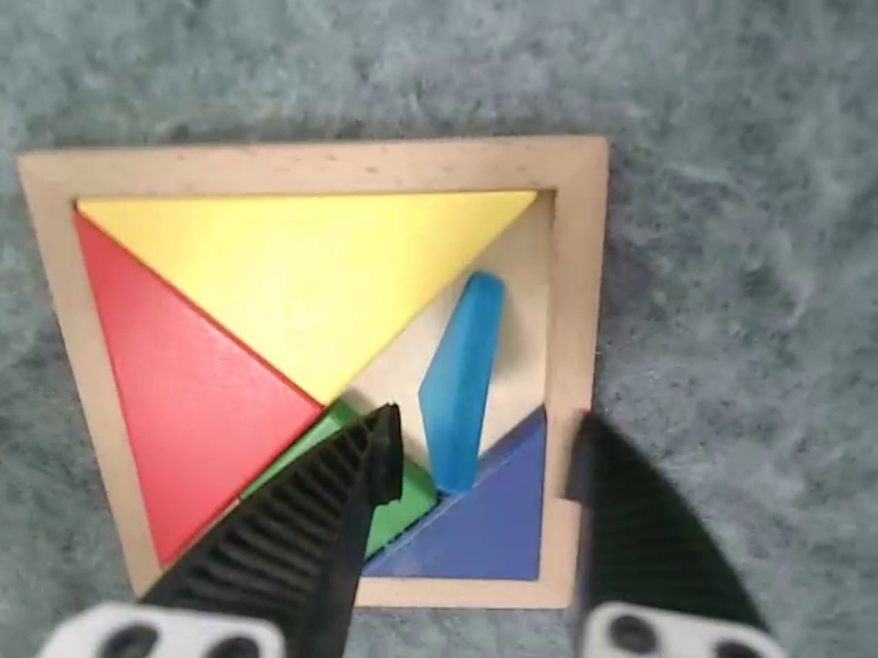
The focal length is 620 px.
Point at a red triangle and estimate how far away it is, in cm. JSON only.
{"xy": [211, 414], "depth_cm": 15.3}
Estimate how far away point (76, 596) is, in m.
0.18
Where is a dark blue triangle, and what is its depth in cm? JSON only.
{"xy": [480, 533], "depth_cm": 16.2}
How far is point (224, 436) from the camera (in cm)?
15.4
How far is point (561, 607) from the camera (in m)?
0.17
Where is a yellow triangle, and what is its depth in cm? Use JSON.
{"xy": [316, 280], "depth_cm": 14.0}
